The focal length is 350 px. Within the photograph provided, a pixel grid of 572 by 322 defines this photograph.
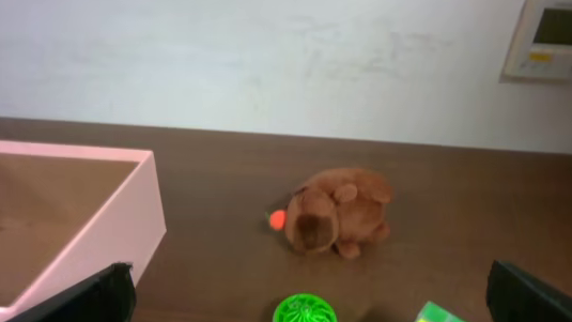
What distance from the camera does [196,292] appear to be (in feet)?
1.08

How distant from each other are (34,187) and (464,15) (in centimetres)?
63.7

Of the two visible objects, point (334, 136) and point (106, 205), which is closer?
point (106, 205)

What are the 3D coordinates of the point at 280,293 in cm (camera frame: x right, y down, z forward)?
(-0.5, 12.6, 33.1)

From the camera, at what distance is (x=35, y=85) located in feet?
2.10

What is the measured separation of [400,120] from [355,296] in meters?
0.40

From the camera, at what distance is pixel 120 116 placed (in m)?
0.66

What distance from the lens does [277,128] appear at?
66.3 cm

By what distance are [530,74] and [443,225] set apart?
1.131 ft

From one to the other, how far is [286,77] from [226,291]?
39.8cm

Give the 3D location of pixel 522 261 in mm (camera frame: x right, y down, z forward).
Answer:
(266, 113, 377)

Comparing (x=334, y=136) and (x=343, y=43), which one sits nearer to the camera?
(x=343, y=43)

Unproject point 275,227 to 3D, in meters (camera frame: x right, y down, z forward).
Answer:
(-0.011, 0.071, 0.374)

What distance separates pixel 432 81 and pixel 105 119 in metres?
0.61

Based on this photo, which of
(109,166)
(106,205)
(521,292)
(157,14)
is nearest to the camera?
(521,292)

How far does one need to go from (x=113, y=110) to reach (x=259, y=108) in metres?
0.27

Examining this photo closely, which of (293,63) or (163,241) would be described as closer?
(163,241)

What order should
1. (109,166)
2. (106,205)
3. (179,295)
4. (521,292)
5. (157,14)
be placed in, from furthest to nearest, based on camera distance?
(157,14)
(109,166)
(179,295)
(106,205)
(521,292)

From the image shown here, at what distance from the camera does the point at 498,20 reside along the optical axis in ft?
1.77

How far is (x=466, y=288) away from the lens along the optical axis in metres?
0.34

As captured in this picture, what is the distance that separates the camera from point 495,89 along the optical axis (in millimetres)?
592

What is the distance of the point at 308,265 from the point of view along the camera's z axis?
36.2 centimetres

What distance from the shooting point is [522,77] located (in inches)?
22.68
